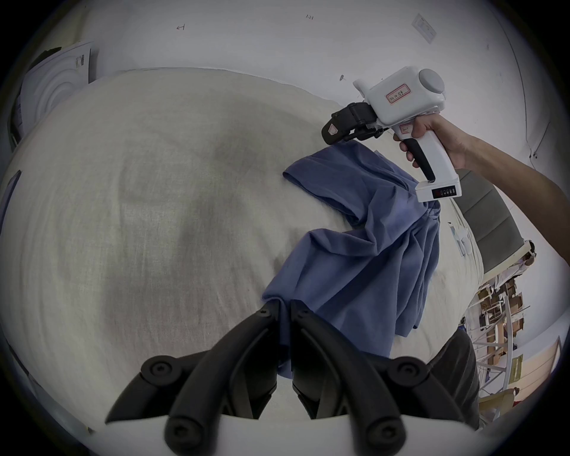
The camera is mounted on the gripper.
* **the spot at (360, 183) z-depth:** 21.7 cm
* **the spot at (383, 187) z-depth:** 21.1 cm
* **the spot at (243, 281) z-depth:** 12.3 cm
* **the spot at (233, 169) z-depth:** 18.3 cm
* **the spot at (283, 134) z-depth:** 27.5 cm
* **the spot at (285, 170) z-depth:** 20.5 cm
